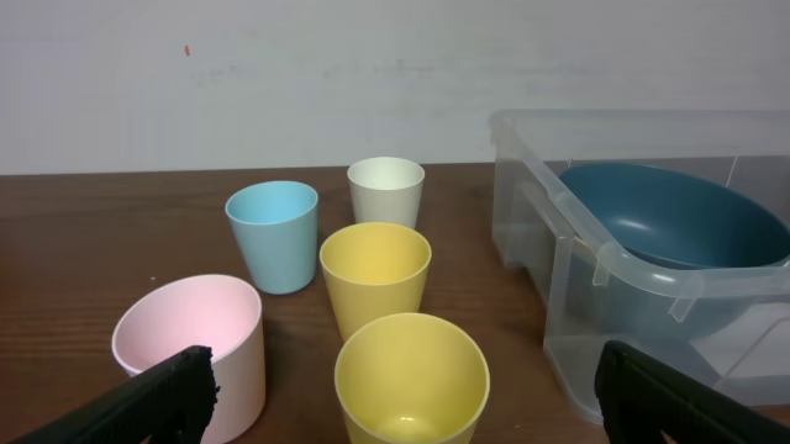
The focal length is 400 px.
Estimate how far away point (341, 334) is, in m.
0.322
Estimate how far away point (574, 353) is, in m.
0.265
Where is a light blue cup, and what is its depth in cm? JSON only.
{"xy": [273, 209], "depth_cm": 36.5}
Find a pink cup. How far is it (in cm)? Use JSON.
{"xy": [201, 310], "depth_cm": 25.9}
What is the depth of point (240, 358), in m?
0.217
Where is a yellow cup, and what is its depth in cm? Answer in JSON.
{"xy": [374, 254], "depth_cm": 31.8}
